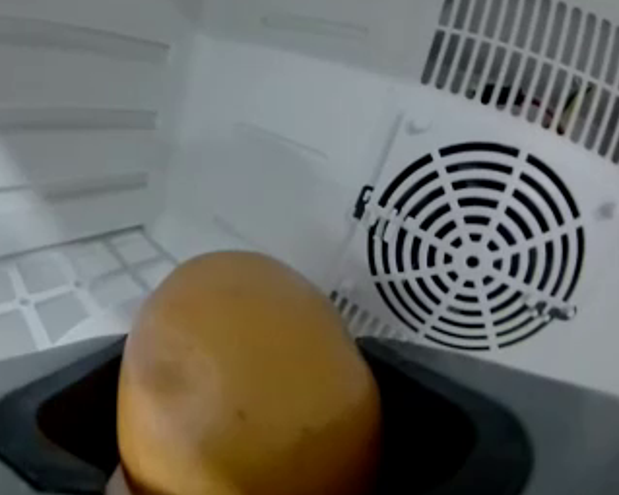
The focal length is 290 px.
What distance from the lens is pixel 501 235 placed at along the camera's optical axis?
0.345 ft

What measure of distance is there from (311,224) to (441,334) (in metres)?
0.076

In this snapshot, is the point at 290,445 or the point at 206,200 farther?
the point at 206,200

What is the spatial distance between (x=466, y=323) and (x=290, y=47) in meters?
0.144

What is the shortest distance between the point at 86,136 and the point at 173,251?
0.276ft

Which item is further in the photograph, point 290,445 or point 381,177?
point 381,177

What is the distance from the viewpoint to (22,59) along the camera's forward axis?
0.067 metres

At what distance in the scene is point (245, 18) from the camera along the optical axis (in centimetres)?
12.0

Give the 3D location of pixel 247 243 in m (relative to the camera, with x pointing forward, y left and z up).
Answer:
(0.162, 0.034, 0.002)

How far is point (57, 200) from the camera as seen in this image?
11.3 centimetres

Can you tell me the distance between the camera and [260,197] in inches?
5.91

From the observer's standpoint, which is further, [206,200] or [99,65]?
[206,200]

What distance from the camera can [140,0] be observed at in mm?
94

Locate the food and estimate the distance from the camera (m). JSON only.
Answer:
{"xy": [241, 379], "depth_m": 0.078}

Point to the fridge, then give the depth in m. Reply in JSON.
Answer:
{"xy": [253, 37], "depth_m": 0.123}

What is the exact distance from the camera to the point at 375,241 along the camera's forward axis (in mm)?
130

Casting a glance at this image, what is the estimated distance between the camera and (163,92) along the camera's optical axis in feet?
0.437

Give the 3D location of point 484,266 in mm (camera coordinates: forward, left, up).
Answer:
(111, -67, -9)

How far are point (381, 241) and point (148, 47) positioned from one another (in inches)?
5.84
